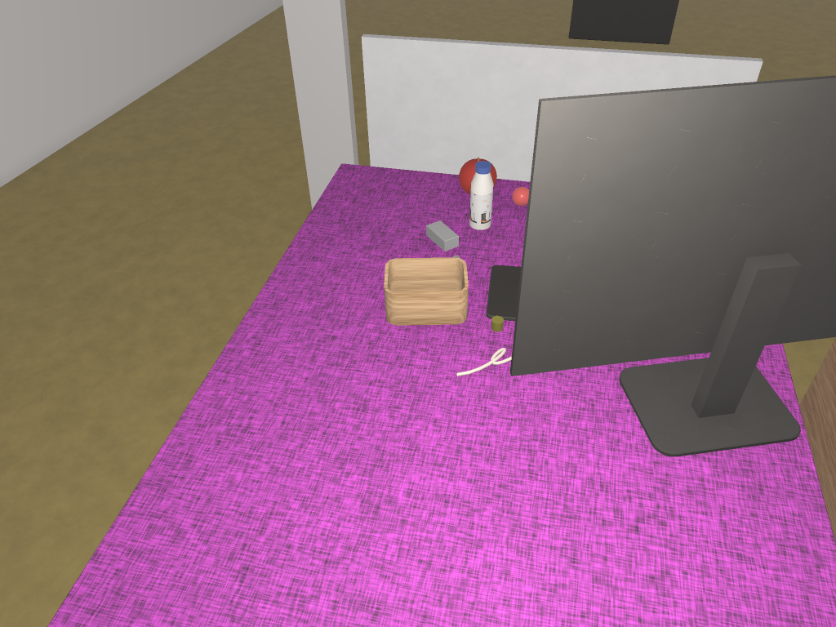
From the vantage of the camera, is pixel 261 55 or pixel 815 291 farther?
pixel 261 55

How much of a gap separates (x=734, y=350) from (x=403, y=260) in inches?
21.57

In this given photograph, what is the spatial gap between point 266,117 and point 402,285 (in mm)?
2393

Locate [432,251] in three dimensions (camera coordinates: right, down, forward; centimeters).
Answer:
(2.8, -12.2, 130.8)

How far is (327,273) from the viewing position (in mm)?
1260

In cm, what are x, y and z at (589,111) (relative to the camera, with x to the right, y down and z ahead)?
(16.8, -19.8, 65.4)

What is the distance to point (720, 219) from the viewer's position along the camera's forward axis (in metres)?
0.767

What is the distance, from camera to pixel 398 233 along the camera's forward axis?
53.41 inches

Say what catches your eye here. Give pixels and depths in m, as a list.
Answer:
- monitor [682, 249]: 0.788 m
- bin [426, 280]: 1.201 m

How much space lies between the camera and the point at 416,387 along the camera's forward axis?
3.401ft

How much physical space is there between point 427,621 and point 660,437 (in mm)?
417

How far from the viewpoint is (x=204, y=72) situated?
3.751 meters

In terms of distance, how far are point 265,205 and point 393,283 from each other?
1628mm

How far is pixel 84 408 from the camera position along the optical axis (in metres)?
1.882

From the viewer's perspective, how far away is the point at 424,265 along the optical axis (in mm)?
1179

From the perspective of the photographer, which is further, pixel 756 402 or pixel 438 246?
pixel 438 246

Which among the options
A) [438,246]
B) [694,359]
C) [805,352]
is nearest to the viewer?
[694,359]

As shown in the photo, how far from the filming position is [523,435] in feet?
3.158
